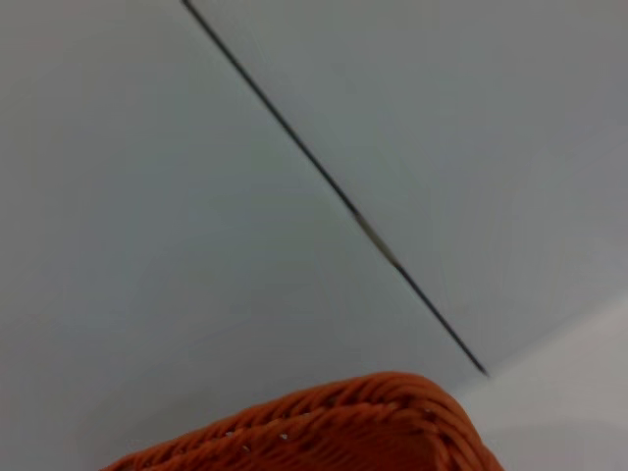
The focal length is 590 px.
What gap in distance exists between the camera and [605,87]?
1.117 feet

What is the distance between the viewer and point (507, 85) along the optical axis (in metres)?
0.330

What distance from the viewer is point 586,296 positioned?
404mm

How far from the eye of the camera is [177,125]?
0.310m

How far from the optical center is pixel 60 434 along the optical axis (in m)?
0.389

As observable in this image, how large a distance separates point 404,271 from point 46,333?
0.708 ft

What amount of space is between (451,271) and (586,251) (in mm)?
90

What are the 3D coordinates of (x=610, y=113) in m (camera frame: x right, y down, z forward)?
(0.168, -0.072, 0.348)

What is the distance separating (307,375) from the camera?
39.0 centimetres

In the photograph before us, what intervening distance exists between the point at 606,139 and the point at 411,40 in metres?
0.137

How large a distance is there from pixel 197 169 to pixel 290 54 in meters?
0.078

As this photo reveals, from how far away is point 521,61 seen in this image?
325 mm

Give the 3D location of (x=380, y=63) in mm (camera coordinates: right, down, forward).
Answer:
(31, -92, 314)

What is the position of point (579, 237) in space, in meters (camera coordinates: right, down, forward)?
(0.165, 0.001, 0.382)

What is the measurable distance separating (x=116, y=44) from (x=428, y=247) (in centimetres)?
20.7

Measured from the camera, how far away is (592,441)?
0.370 meters

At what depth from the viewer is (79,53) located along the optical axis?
0.287m

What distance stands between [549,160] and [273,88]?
0.169m
